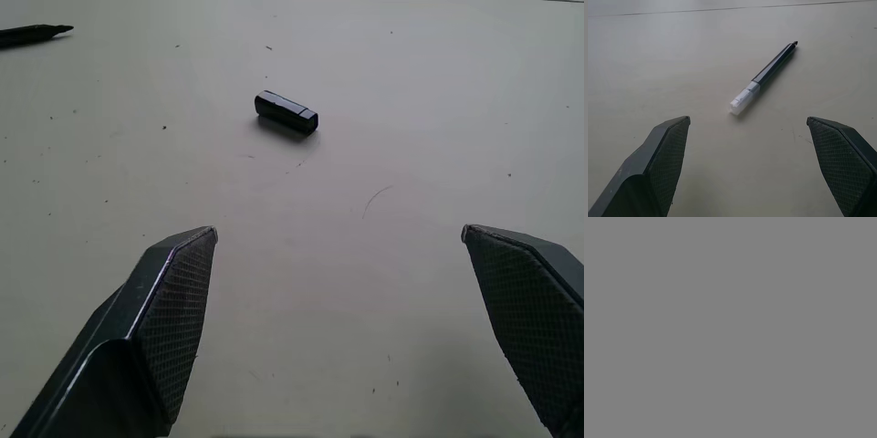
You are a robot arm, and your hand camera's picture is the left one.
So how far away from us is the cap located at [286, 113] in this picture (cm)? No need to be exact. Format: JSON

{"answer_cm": 17}

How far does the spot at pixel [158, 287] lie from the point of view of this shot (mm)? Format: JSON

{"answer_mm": 65}

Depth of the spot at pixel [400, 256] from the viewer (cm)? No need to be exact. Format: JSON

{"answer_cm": 12}

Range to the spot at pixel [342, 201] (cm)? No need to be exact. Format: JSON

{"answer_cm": 14}

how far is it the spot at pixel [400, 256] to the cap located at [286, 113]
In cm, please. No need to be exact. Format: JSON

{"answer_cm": 9}

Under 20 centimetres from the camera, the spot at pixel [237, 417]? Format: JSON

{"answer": true}

